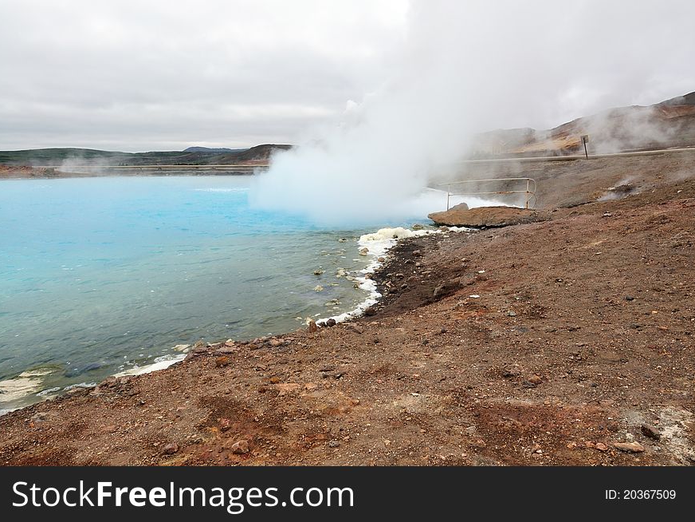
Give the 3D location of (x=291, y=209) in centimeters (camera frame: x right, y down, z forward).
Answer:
(-397, -363, 2984)

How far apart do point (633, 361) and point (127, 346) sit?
8088 mm

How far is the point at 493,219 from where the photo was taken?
17.2 meters

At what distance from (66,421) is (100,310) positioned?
567 cm

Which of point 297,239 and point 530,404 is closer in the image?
point 530,404

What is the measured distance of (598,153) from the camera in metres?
35.6

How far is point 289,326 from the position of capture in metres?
8.73

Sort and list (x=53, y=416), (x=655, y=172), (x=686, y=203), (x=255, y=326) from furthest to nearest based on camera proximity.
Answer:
1. (x=655, y=172)
2. (x=686, y=203)
3. (x=255, y=326)
4. (x=53, y=416)

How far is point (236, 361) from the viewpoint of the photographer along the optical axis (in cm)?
645

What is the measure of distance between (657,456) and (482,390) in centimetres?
164

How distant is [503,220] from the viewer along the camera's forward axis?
16758 millimetres

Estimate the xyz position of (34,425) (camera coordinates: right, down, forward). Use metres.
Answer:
(-3.71, 1.94, 5.01)

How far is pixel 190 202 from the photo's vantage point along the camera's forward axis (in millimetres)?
41129

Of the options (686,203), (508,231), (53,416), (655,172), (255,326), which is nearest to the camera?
(53,416)

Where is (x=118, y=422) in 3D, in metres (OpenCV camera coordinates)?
(-2.59, 1.82, 4.76)

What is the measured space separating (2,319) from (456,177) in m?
29.9

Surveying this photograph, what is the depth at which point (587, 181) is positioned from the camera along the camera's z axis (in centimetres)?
2127

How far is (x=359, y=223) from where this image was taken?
22.0 meters

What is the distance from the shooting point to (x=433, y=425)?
3.96 metres

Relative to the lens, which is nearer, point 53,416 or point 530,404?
point 530,404

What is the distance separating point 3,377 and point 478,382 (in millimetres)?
7488

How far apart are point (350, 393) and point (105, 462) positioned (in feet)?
8.17
